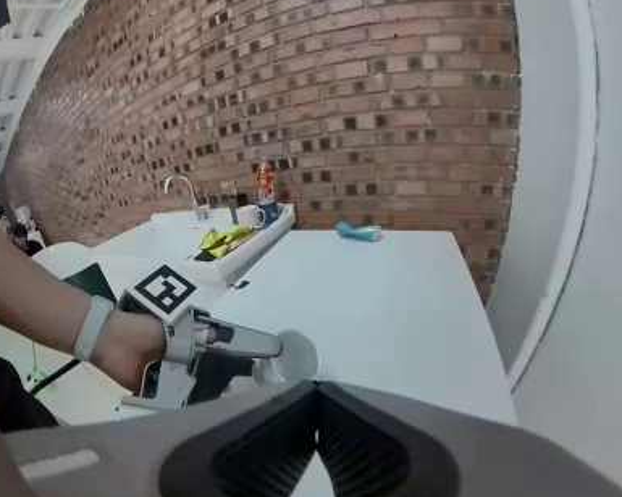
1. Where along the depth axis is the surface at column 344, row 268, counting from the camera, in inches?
~25.3 in
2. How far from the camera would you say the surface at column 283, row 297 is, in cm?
~55.9 cm
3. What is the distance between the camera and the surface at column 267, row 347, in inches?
~11.3 in
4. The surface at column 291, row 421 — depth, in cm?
~8.5 cm
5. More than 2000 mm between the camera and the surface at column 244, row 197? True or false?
false
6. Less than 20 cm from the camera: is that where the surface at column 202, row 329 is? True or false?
false
